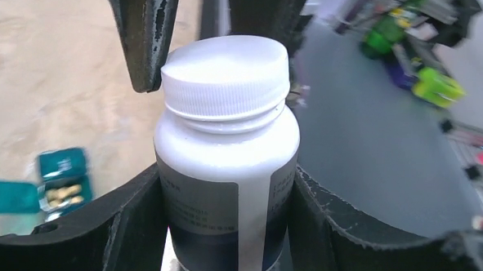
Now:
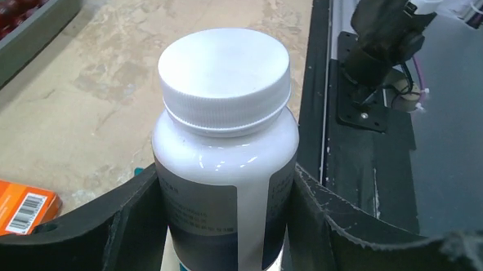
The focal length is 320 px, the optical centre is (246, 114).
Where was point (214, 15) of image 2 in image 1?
[93, 2]
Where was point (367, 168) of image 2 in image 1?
hidden
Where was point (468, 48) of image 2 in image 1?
[336, 51]
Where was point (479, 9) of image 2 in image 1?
[342, 19]
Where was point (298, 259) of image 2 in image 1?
on the gripper
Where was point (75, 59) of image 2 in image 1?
out of view
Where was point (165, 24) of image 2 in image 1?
[29, 6]
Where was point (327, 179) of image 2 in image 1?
hidden
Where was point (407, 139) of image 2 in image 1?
hidden
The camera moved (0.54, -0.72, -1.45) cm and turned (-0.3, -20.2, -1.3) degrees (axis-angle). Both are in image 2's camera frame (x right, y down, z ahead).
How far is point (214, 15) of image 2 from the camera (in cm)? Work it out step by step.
Match in image 1: (93, 2)
Lens distortion: small
With the camera's turn undone = (93, 2) rotated by (0.3, 20.2, 1.3) degrees = (218, 9)
Disparity in y = 9 − 15 = -6 px, too small to triangulate
Estimated depth ≈ 53.3 cm
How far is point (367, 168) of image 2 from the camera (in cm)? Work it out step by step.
Match in image 1: hidden, so can't triangulate
Estimated depth ≈ 39.8 cm
